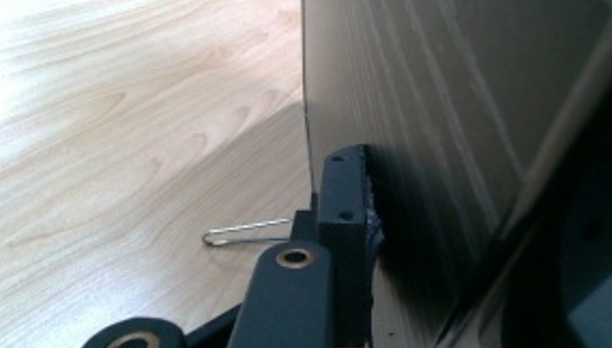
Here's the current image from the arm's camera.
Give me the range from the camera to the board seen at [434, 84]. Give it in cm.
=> 6.7
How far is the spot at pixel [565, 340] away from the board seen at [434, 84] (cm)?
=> 3.9
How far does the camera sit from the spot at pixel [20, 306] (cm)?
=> 24.7
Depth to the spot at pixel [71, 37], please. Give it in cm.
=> 37.8
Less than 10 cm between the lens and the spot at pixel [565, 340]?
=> yes
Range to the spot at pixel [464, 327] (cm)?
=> 6.1
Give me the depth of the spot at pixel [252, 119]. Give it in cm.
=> 38.0
